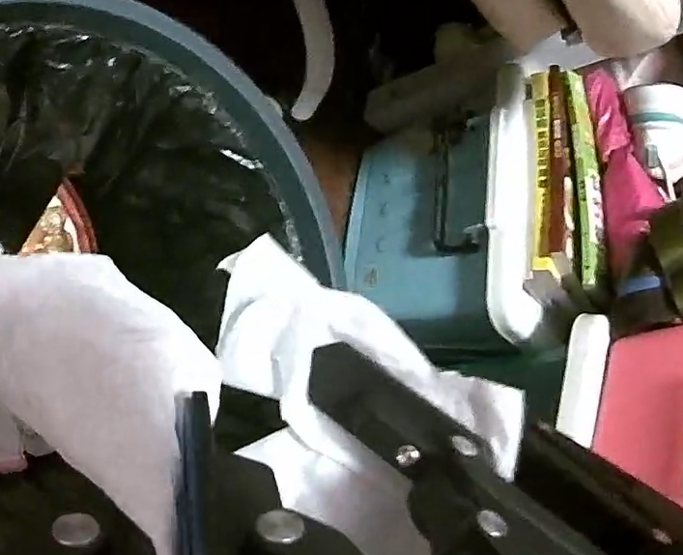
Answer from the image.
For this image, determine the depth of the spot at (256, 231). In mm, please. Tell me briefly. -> Measured from the camera, the spot at (256, 231) is 307 mm away.
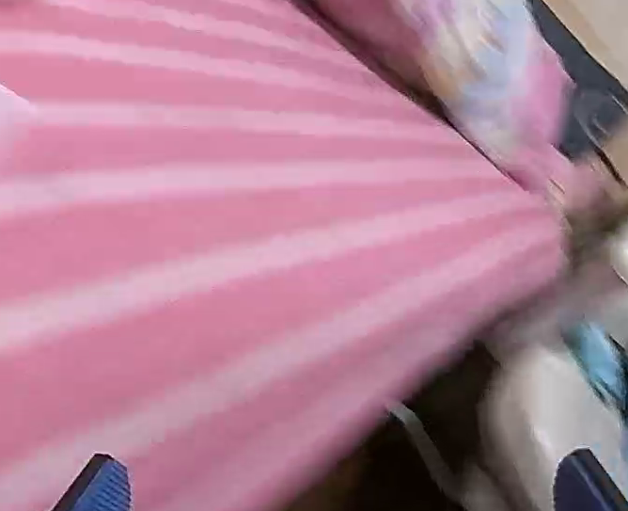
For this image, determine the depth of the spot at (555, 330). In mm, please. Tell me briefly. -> Measured from the camera, the spot at (555, 330) is 704 mm away.
